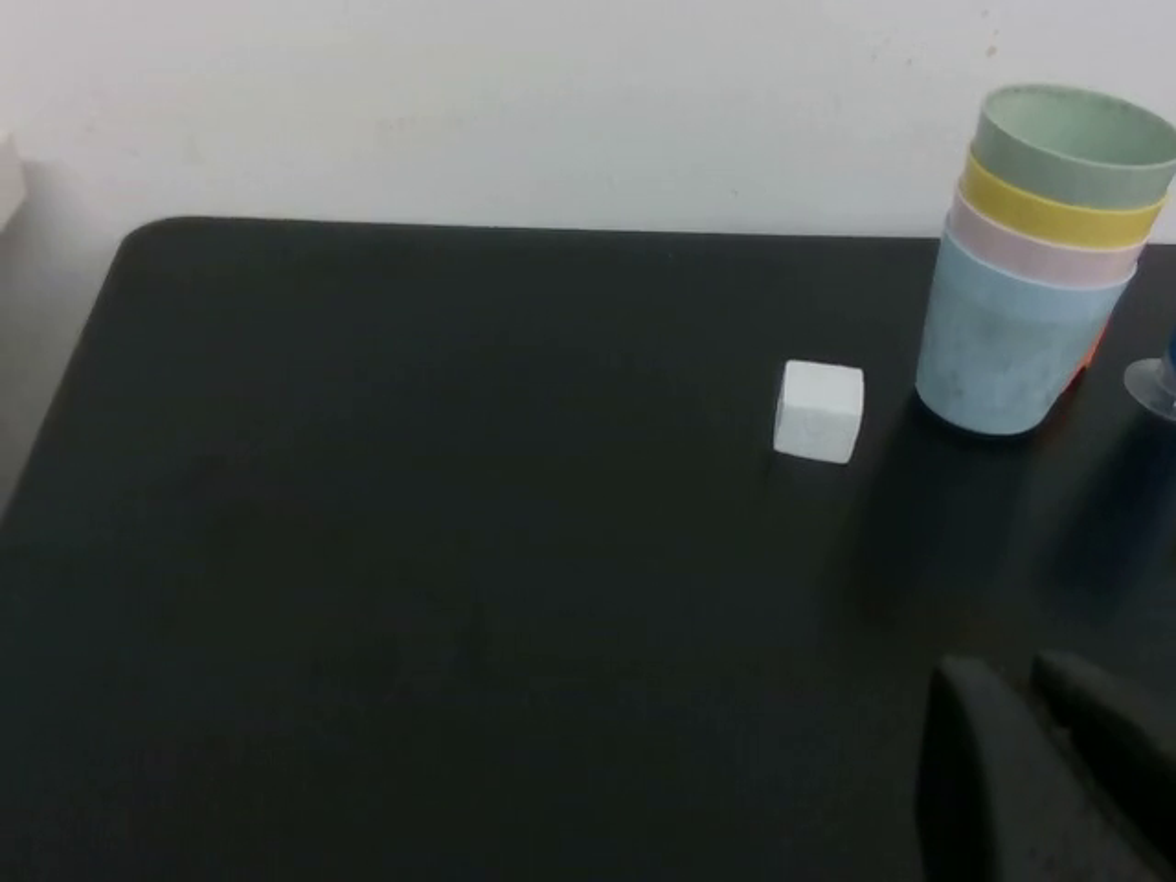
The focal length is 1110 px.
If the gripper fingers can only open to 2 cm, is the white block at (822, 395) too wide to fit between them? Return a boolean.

True

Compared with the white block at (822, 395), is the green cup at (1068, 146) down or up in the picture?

up

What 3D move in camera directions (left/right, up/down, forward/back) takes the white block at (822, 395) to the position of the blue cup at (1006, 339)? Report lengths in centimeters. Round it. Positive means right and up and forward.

7, 2, -1

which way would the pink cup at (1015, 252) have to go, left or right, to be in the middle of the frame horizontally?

left

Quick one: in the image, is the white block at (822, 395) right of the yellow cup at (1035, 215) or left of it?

left

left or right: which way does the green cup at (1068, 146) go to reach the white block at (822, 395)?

left

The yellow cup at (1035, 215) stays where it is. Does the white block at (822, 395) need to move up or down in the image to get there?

up

